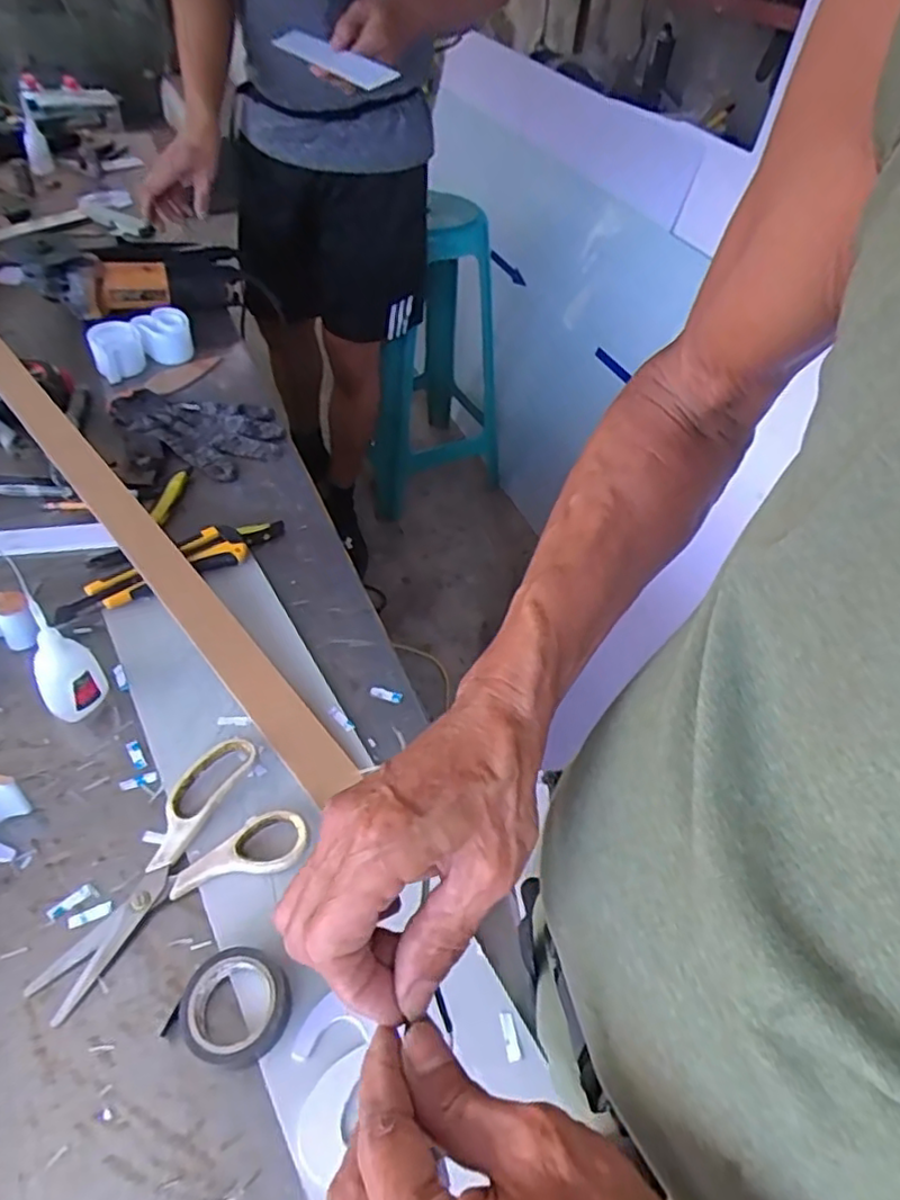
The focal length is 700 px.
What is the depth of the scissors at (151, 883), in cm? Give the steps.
Opposite edges: (25, 998), (293, 812)
Real span across the line of sight ≈ 21.1 cm
Apparent span = √((293 − 25)² + (998 − 812)²) = 326 px
Depth = focal length × real span / apparent span = 700 × 21.1 / 326 = 45.3 cm
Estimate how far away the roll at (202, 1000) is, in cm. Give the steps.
Opposite edges: (232, 947), (232, 1069)
Real span across the line of sight ≈ 6.9 cm
Apparent span = 1069 − 947 = 122 px
Depth = focal length × real span / apparent span = 700 × 6.9 / 122 = 39.6 cm
